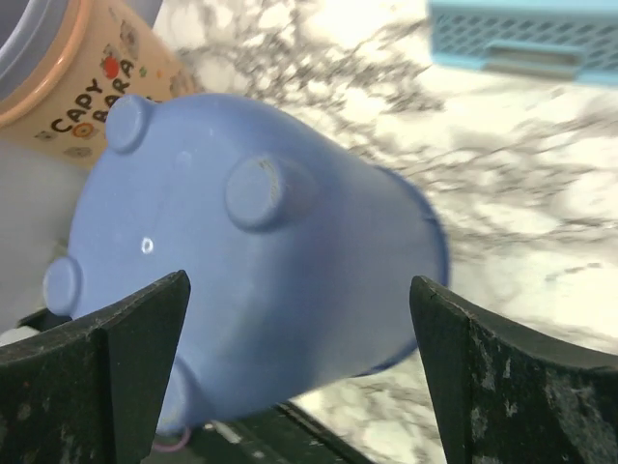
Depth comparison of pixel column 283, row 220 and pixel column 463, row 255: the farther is pixel column 463, row 255.
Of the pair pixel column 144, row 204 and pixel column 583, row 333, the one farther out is pixel column 583, row 333.
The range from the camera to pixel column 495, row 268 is 0.368 m.
